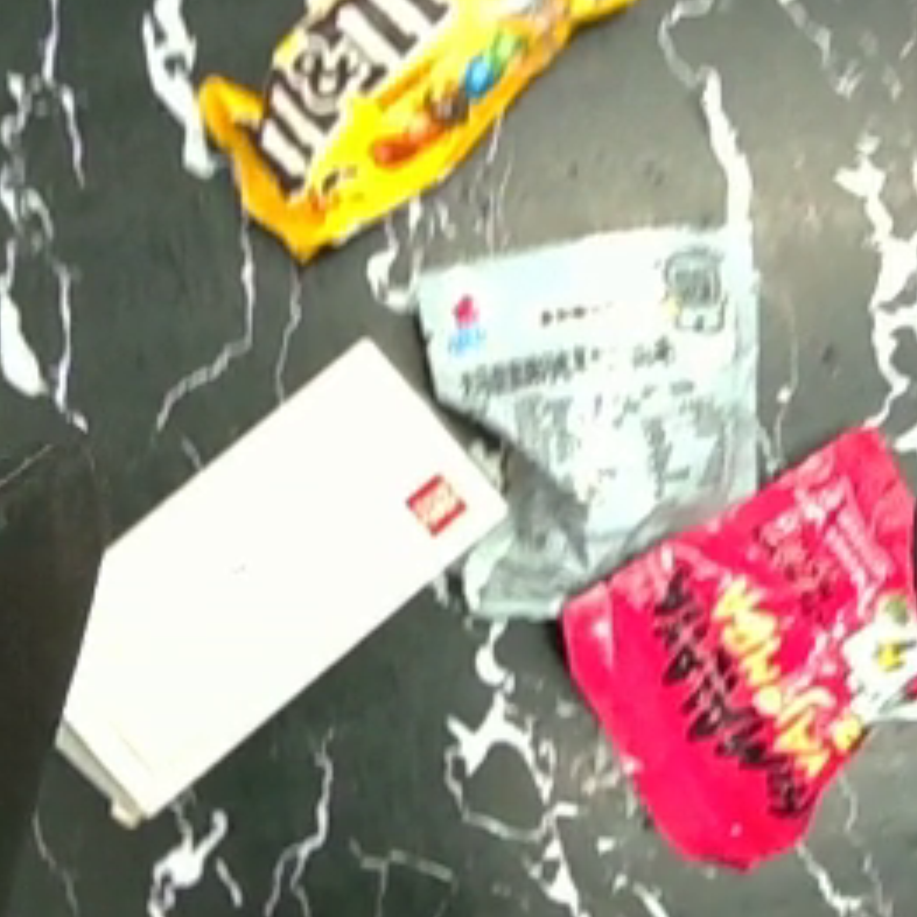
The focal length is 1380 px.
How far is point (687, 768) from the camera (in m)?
0.353
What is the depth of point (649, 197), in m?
0.380
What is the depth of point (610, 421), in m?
0.344
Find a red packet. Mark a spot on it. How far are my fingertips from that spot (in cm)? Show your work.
Where the fingertips would meet: pixel (499, 485), depth ≈ 14.9 cm
Red packet: pixel (747, 649), depth ≈ 35.1 cm
Ahead = object depth - fingertip depth = 35.1 - 14.9 = 20.2 cm
Right of the fingertips ≈ 6.1 cm
Down from the fingertips ≈ 6.8 cm
Distance = √(ahead² + right² + down²) = √(20.2² + 6.1² + 6.8²) = 22.2 cm
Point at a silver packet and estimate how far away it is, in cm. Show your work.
Location: (600, 355)
Edges: (578, 238), (632, 556)
Size in pixels = √((632 - 578)² + (556 - 238)²) = 323 px
Actual size ≈ 8.2 cm
Distance from the camera = focal length · actual size / size in pixels = 1380 · 8.2 / 323 = 35.0 cm
